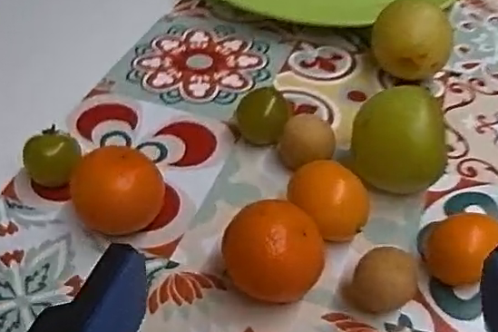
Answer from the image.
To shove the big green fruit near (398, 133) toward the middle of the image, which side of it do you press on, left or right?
right
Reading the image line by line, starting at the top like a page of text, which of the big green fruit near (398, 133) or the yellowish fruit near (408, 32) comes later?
the big green fruit
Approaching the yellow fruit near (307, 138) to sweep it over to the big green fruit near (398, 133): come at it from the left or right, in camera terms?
left
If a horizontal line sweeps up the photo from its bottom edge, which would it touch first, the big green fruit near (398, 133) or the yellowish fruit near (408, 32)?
the big green fruit
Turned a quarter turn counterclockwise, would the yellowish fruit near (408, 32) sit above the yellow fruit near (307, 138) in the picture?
yes
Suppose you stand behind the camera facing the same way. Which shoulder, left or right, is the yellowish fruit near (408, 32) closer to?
right
